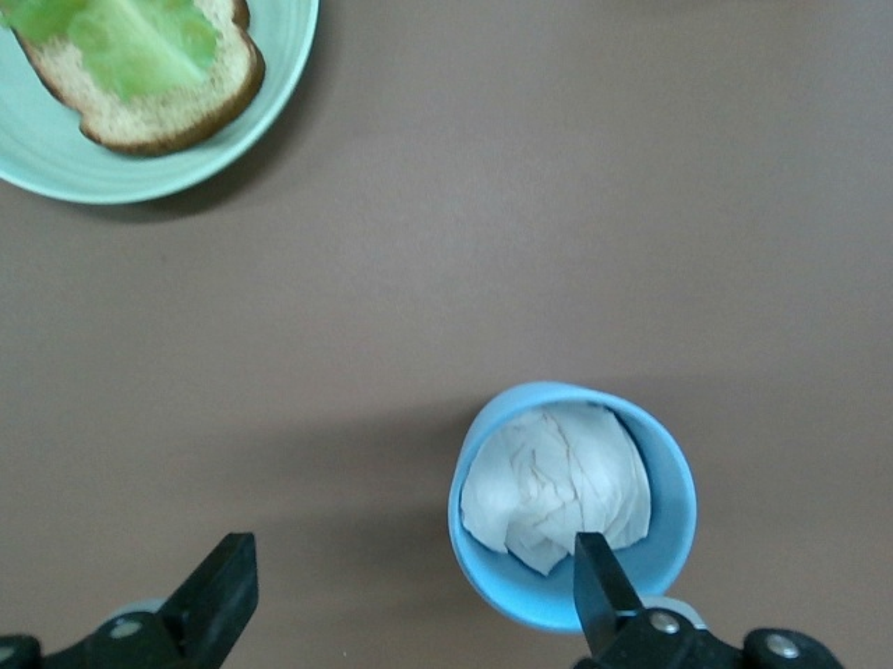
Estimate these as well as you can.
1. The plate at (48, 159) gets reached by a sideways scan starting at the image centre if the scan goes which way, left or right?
Left.
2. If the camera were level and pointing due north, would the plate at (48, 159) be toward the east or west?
West.
